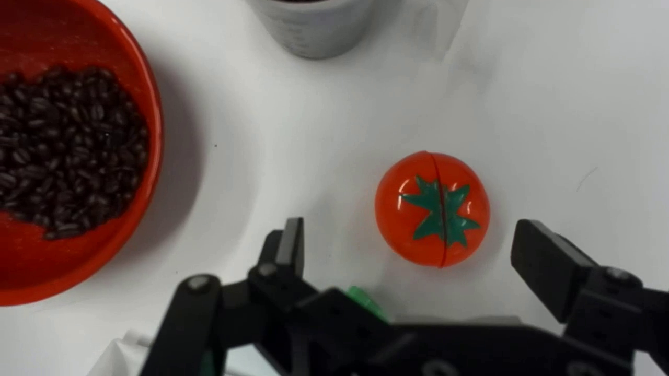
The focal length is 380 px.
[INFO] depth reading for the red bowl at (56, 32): 21.9 cm
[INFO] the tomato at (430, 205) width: 5.6 cm
